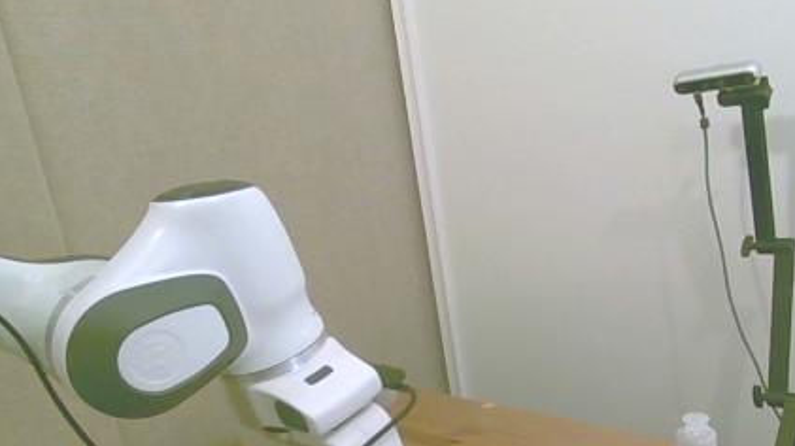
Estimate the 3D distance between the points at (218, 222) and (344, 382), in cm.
13.8
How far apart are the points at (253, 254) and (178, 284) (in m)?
0.056
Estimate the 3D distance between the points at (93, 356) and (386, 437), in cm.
19.6
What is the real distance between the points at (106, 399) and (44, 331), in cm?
7.4
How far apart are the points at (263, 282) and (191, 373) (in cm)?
7.8
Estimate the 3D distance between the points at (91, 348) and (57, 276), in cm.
11.2
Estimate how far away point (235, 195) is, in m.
0.495
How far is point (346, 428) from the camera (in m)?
0.517
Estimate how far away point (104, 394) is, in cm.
44.7
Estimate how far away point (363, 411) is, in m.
0.530
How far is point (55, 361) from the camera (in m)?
0.459
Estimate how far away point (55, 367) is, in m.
0.465
